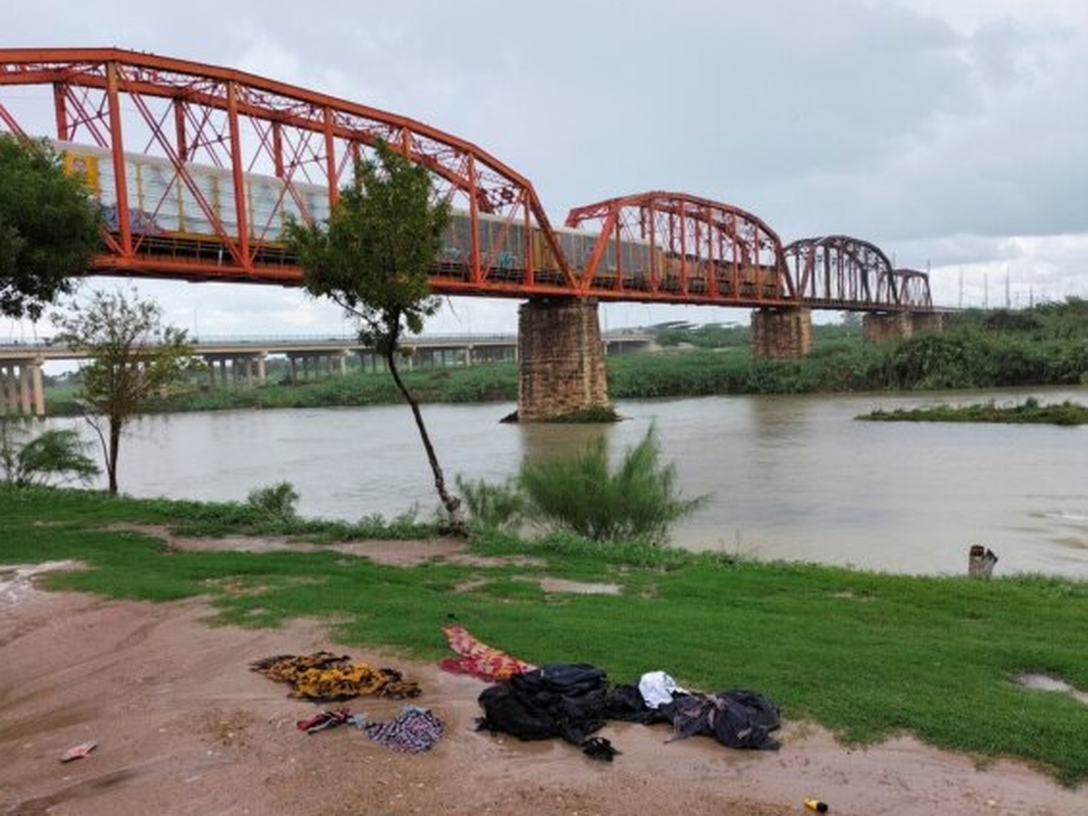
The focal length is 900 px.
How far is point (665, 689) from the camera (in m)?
5.703
